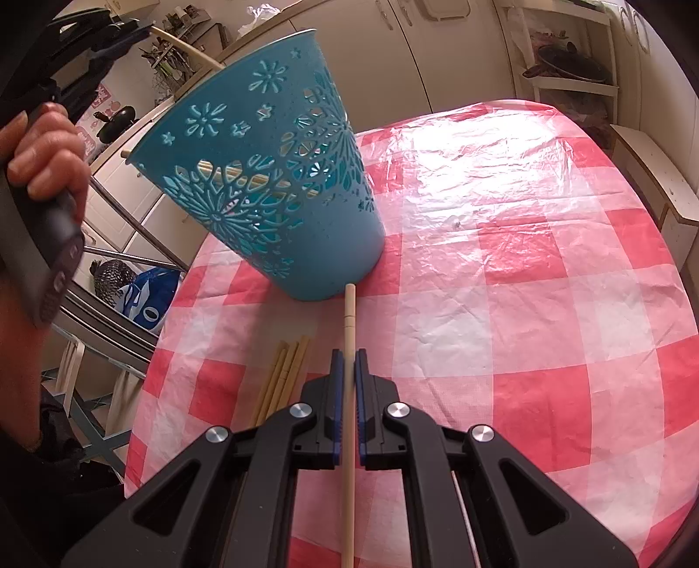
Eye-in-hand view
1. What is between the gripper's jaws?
A thin wooden stick
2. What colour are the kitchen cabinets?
Off-white
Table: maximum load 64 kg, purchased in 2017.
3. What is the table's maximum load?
64 kg
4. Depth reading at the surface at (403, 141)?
Depth: 27.2 cm.
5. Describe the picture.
A gripper holds a thin wooden stick over a table with a checked cloth, while a hand with another gripper is beside a tilted blue-green container with flower cut-outs in a kitchen.
